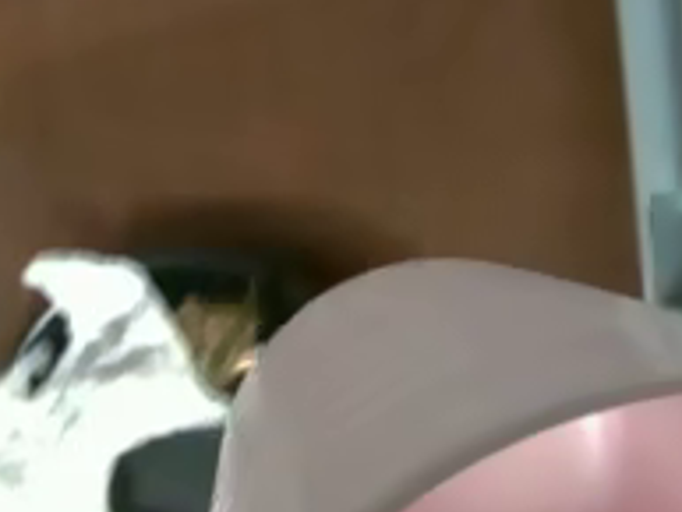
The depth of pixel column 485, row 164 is 16.7in.
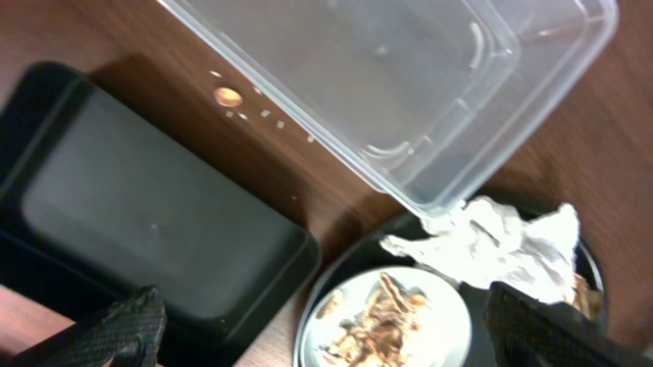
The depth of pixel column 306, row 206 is 13.0in.
